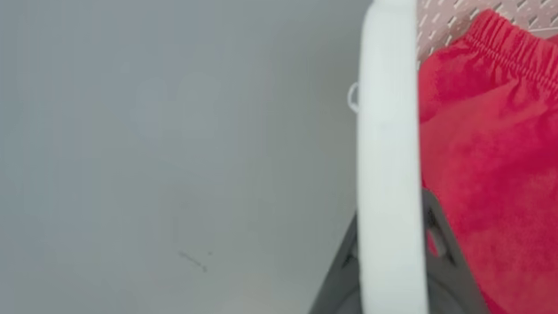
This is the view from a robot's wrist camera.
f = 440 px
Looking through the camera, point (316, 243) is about 20.3 centimetres away.
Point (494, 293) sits 12.8 centimetres from the camera.
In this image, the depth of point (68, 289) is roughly 21.3 centimetres.
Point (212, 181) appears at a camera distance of 21.0 centimetres.
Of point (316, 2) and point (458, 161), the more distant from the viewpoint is point (316, 2).
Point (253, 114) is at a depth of 20.9 centimetres.
